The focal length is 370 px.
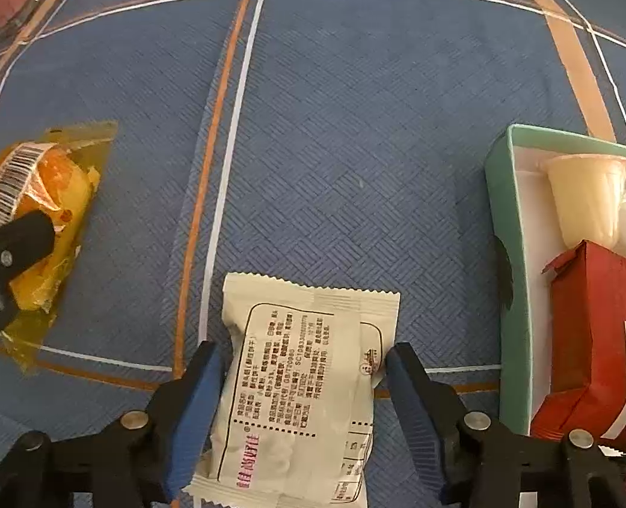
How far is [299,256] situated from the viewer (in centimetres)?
14.3

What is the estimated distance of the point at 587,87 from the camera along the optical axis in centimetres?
16.7

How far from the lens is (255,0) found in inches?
7.47

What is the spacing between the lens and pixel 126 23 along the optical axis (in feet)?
0.632

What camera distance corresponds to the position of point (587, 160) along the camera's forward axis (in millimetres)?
114

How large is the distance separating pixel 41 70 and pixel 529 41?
1.084 feet

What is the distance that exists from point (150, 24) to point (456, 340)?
0.248 m

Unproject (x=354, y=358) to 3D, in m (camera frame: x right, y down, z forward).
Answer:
(0.013, 0.033, 0.114)

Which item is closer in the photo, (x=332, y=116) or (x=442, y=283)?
(x=442, y=283)

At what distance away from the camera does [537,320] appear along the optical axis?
5.07 inches

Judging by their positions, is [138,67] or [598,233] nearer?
[598,233]

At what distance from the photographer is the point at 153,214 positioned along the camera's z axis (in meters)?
0.150

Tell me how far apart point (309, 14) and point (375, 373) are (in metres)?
0.191

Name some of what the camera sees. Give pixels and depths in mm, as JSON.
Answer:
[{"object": "green tray", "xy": [500, 213], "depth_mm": 136}, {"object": "blue plaid tabletop", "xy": [355, 117], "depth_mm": 160}, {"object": "white snack packet", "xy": [301, 399], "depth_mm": 106}]

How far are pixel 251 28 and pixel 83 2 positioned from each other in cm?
17.8

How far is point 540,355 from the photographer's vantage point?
12.4 centimetres

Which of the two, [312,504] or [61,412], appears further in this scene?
[61,412]

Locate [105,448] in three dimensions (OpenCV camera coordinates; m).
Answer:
(-0.045, 0.043, 0.064)
